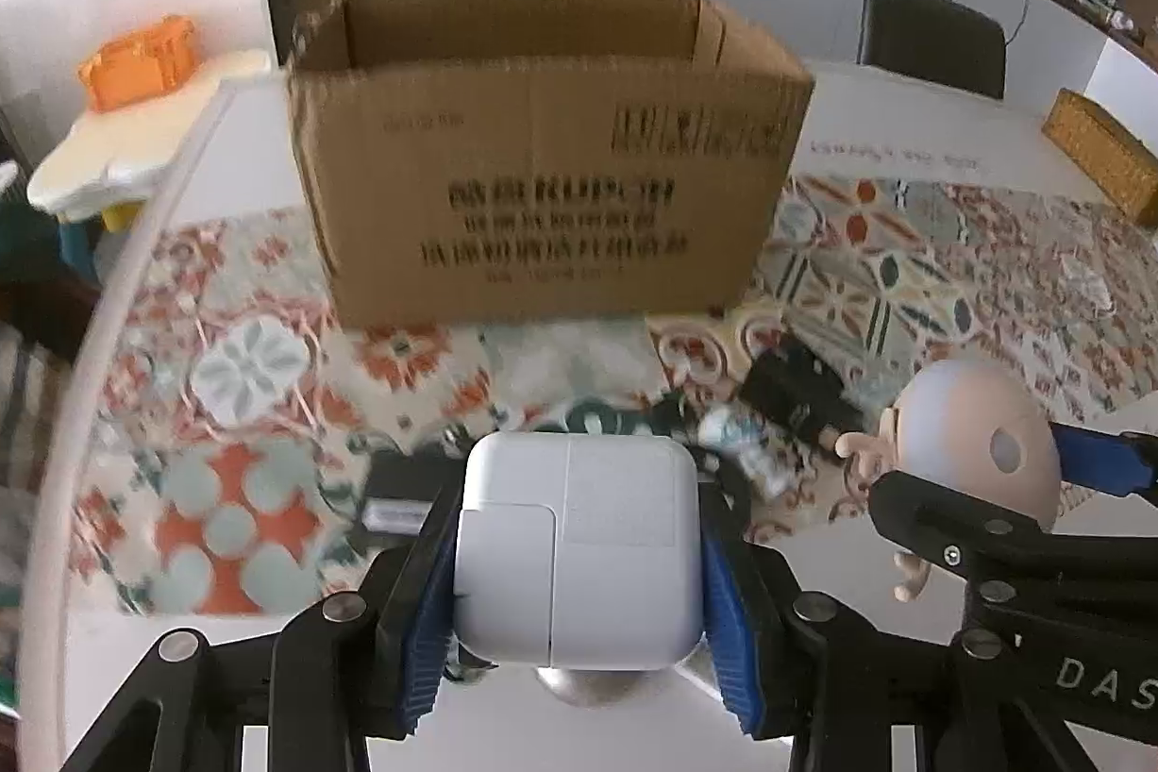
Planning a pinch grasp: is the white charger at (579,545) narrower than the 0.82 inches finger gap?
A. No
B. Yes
A
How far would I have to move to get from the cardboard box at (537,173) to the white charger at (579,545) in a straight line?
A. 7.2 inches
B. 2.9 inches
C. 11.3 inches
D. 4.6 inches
A
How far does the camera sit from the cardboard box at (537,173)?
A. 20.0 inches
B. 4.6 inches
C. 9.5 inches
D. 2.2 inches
C
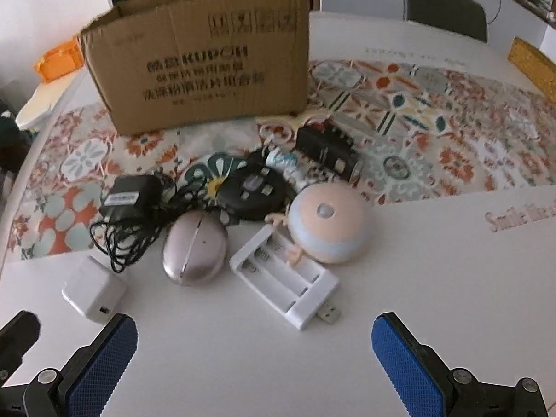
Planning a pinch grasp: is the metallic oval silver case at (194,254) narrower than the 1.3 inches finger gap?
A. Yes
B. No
B
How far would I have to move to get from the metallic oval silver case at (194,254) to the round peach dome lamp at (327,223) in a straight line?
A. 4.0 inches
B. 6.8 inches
A
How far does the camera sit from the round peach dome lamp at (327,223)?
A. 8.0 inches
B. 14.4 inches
A
